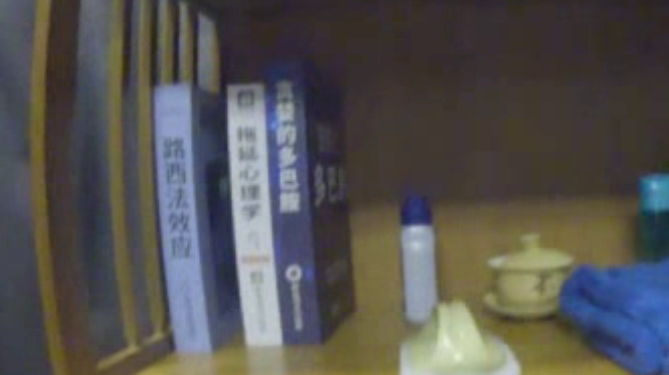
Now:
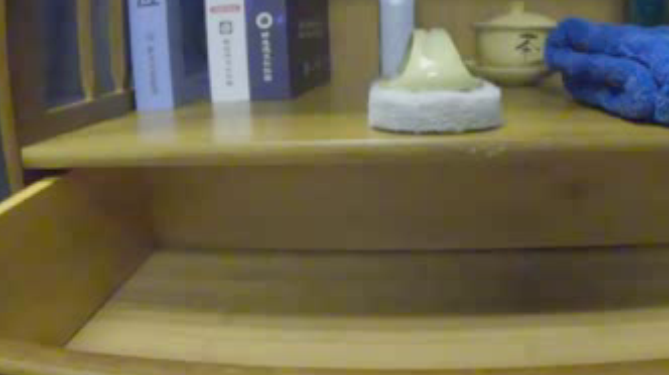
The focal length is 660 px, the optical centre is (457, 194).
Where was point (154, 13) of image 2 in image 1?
[188, 264]
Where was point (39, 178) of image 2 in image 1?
out of view
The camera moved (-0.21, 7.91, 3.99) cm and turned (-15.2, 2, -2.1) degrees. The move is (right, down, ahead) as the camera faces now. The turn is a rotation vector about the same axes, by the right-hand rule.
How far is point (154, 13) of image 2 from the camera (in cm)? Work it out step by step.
Same point in image 1: (188, 264)
Lens distortion: too large to triangulate
Depth by eye ~ 45.4 cm
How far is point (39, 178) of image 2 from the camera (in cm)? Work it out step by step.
Same point in image 1: out of view, so can't triangulate
Depth by eye ~ 33.3 cm
